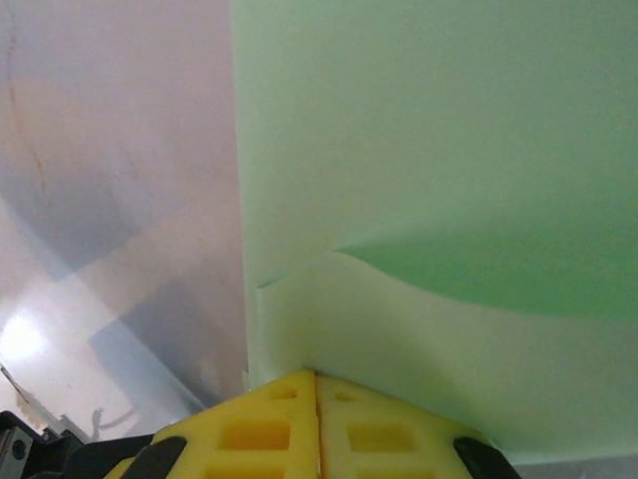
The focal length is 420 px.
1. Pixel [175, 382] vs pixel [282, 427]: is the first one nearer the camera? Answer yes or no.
no
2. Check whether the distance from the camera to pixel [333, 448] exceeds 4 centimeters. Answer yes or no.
yes
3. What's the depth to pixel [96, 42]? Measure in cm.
7.5 centimeters
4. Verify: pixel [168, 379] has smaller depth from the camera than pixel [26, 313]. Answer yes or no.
yes
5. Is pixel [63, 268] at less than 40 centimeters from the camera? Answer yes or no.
yes
